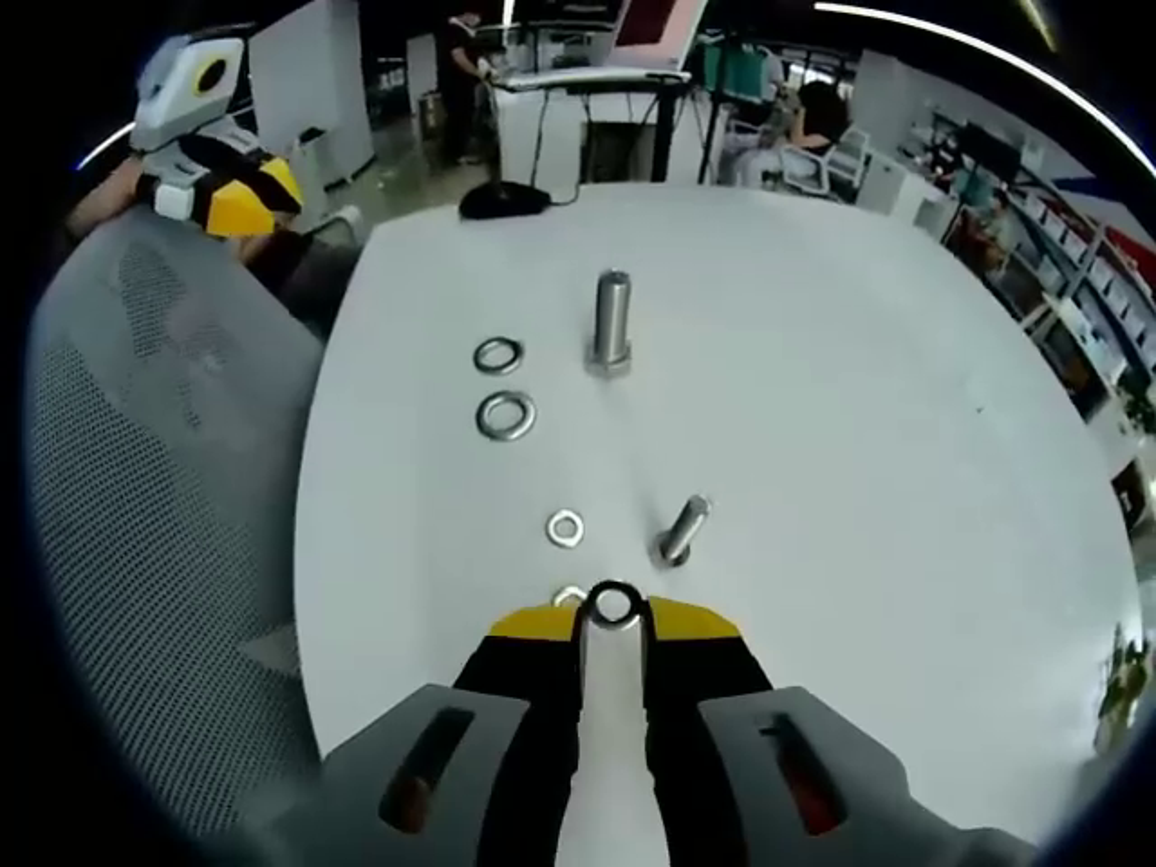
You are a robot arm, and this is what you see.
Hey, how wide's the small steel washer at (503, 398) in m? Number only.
0.037
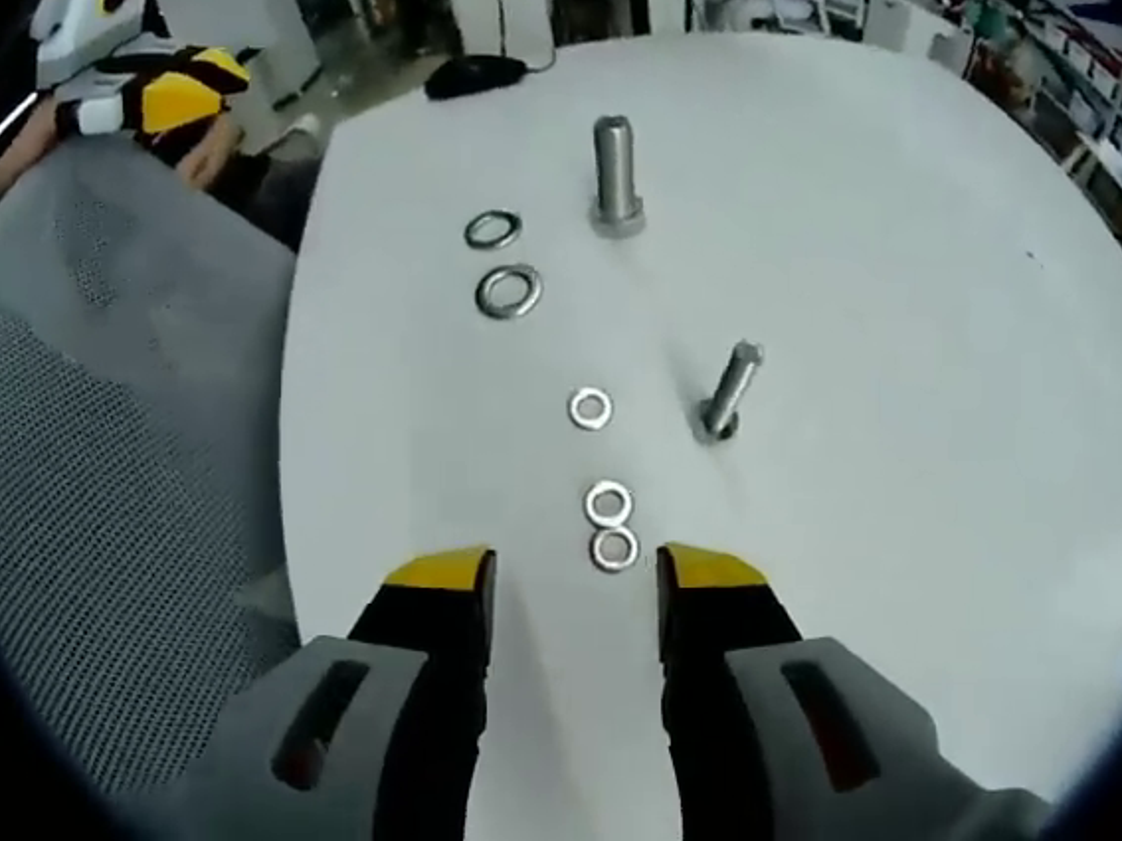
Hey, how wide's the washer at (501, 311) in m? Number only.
0.035
